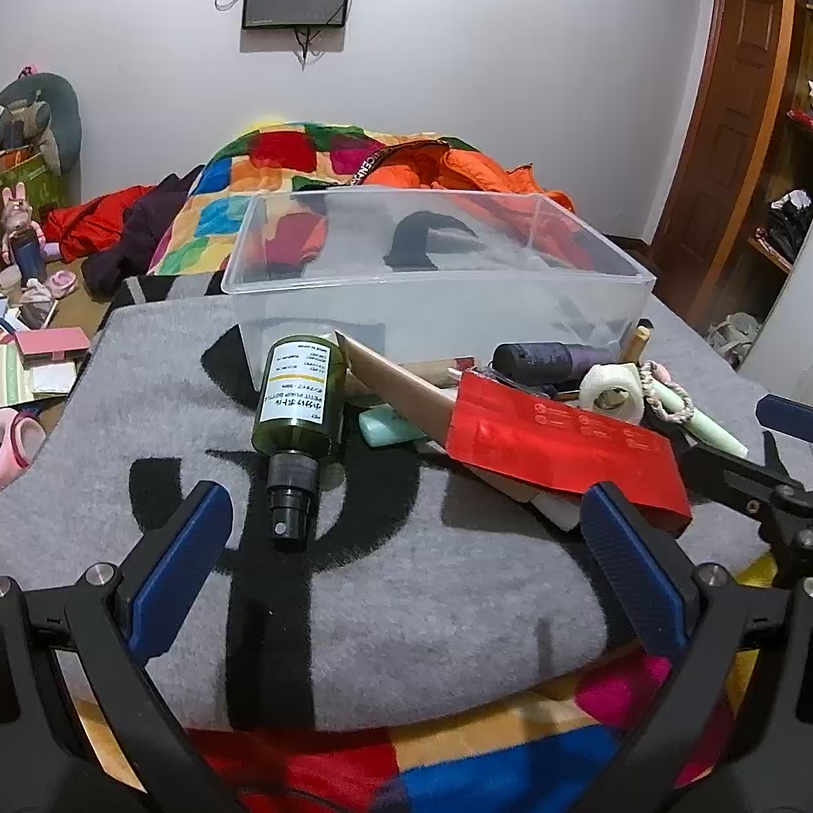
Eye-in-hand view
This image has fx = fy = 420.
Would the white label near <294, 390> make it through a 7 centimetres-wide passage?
yes
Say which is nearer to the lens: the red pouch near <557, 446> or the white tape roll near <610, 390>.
The red pouch is in front.
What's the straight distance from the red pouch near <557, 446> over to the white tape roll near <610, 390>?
My estimate is 7.3 centimetres.
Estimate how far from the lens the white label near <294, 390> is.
Approximately 17.7 centimetres.
